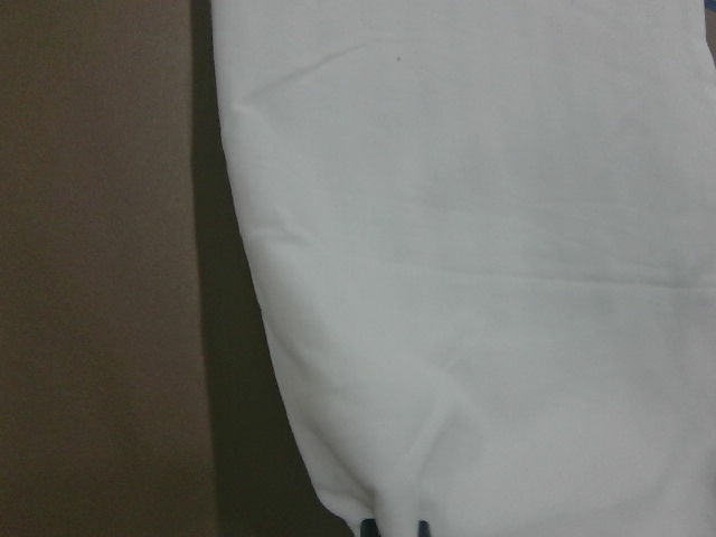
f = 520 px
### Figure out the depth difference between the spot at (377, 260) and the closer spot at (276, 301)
0.030 metres

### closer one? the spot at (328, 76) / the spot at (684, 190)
the spot at (328, 76)

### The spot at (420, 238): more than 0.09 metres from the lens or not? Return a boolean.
true

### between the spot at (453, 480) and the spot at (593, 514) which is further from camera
the spot at (593, 514)

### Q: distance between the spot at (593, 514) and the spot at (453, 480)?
0.080 metres

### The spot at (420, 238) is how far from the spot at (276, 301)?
0.069 metres

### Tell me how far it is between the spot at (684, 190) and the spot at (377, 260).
0.218 metres

